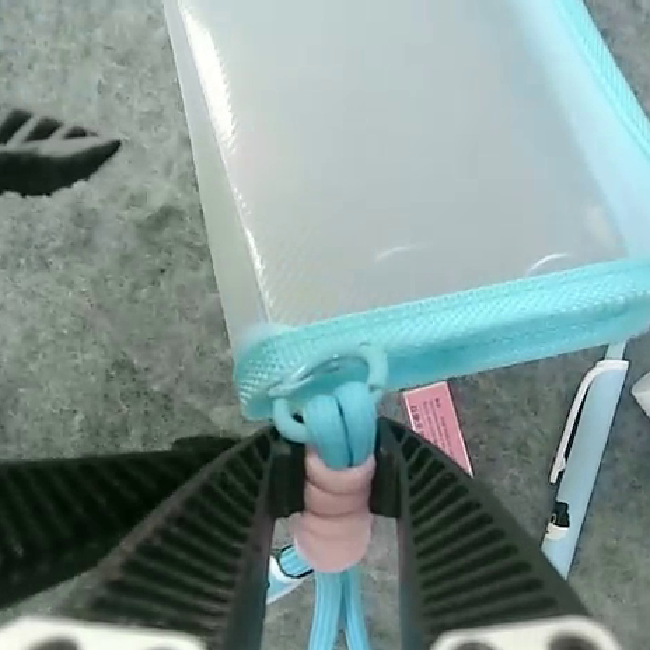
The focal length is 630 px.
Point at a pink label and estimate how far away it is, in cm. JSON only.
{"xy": [429, 405], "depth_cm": 21.2}
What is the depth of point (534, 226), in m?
0.20
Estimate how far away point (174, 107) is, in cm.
22.8
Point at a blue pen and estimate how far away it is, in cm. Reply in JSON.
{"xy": [576, 468], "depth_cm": 22.3}
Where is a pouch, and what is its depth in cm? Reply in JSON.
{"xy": [441, 185], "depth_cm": 20.5}
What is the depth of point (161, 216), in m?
0.23
